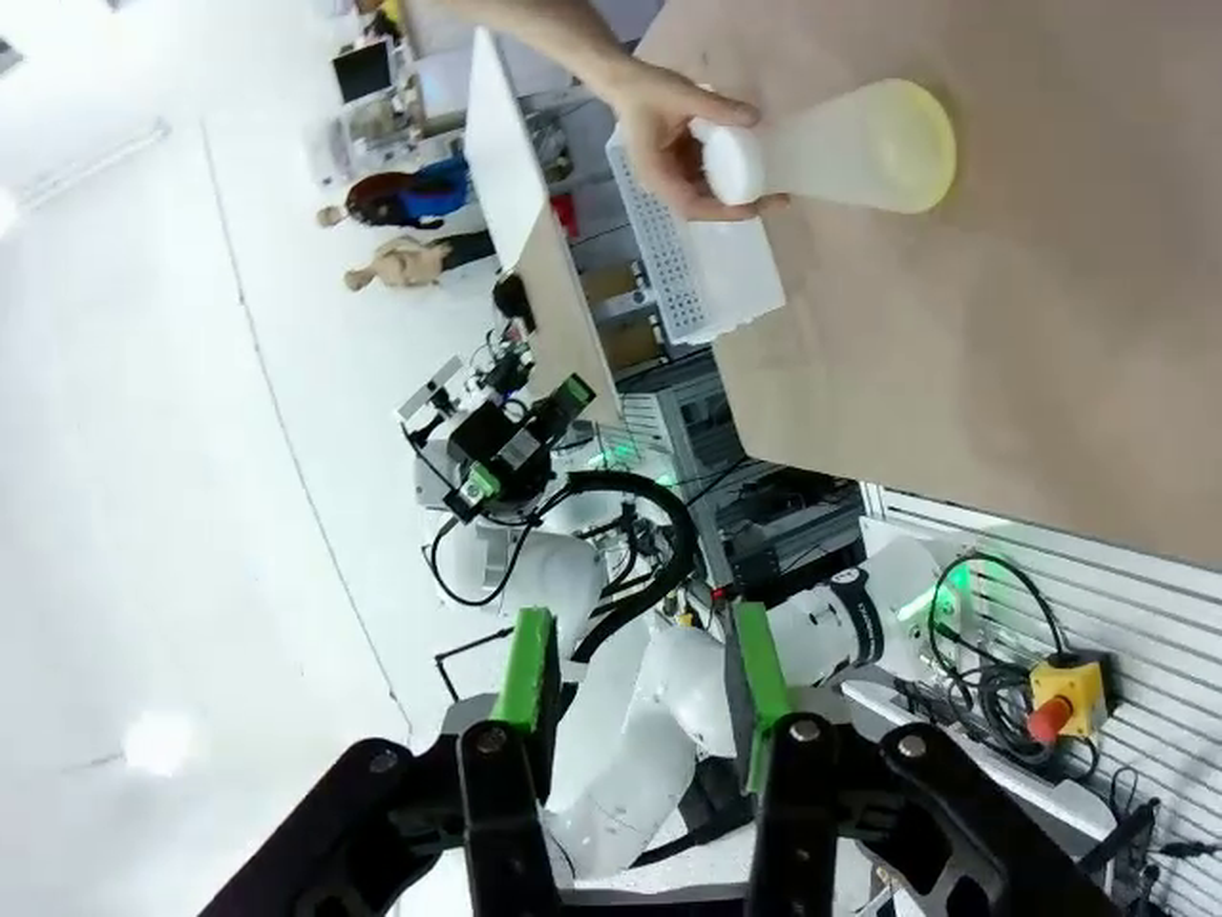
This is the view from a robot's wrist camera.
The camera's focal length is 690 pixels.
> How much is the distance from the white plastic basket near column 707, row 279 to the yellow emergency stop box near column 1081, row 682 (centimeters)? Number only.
66.3
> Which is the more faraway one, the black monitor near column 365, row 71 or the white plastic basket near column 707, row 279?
black monitor
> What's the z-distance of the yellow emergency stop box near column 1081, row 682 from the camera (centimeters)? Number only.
55.0
